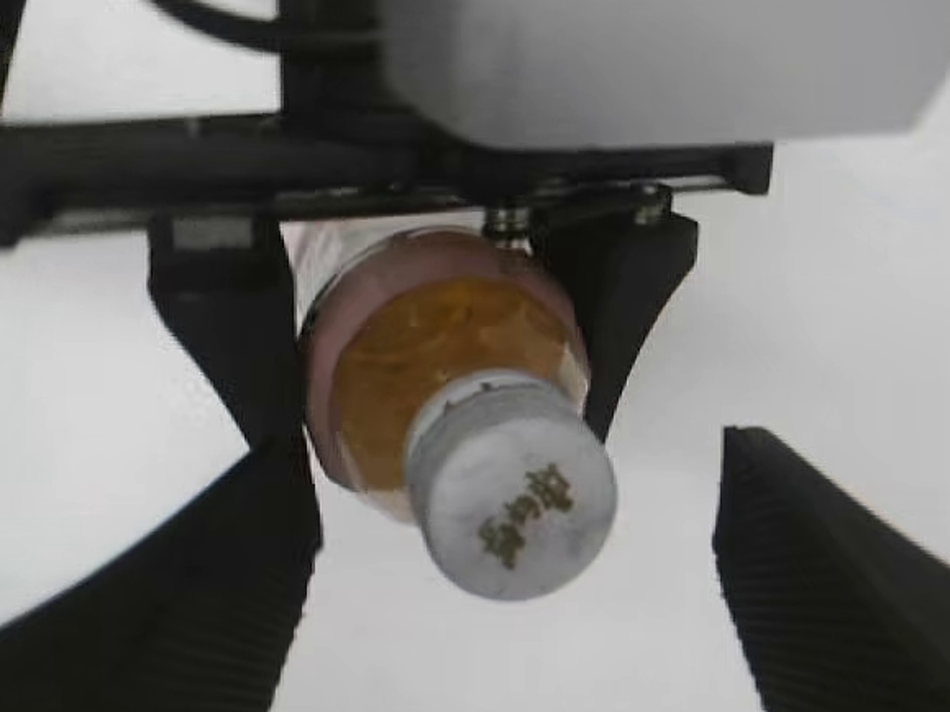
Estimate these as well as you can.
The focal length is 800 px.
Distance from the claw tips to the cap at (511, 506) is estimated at 1.5 cm.
